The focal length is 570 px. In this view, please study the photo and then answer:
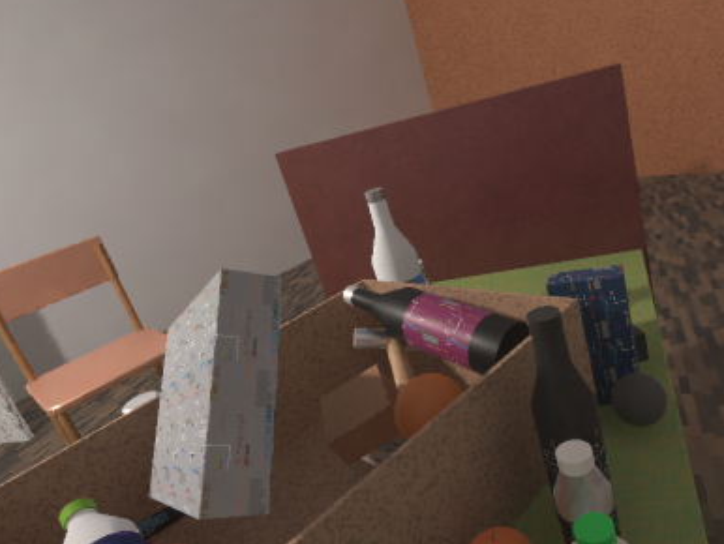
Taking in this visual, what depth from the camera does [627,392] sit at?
0.62 m

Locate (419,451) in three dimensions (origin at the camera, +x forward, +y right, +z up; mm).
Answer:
(485, 50, -156)

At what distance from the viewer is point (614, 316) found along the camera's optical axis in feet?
2.13

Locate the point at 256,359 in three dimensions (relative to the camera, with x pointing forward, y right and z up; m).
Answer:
(0.484, -0.085, -0.074)

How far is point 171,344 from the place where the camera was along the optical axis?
27.25 inches

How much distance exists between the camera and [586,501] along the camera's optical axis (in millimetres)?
437

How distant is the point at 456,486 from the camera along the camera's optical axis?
51.6cm

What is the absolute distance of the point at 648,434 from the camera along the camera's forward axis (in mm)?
624

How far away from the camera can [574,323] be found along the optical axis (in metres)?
0.63

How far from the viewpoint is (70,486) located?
697 millimetres

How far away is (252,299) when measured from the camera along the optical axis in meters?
0.50

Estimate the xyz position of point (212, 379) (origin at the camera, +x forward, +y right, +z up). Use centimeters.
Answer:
(46.5, -11.4, -8.6)
